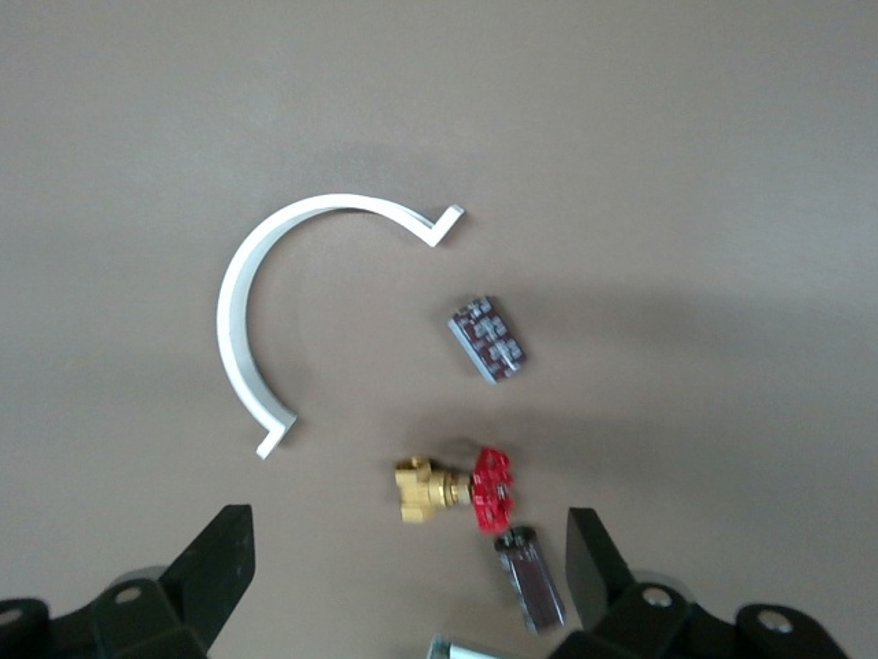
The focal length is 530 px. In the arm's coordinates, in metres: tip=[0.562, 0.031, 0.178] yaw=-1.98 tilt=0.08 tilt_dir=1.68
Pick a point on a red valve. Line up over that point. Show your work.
Red valve: pixel (491, 481)
Where the gripper would land: (448, 393)
Gap right in the picture ≈ 0.028 m
Gap up in the picture ≈ -0.044 m
Picture right, in the arm's axes = (cos(yaw), sin(yaw)) = (cos(-1.98), sin(-1.98)) = (-0.398, -0.917)
Picture up, in the arm's axes = (-sin(yaw), cos(yaw)) = (0.917, -0.398)
Move = gap right × picture right + gap up × picture up = 0.028 × (-0.398, -0.917) + (-0.044) × (0.917, -0.398) = (-0.051, -0.008) m
Goal = tip + move = (0.562, 0.031) + (-0.051, -0.008) = (0.511, 0.023) m
Distance to move = √((-0.051)² + (-0.008)²) = 0.052 m
Lined up to begin with (within 0.02 m)? 0.052 ≥ 0.02, so no
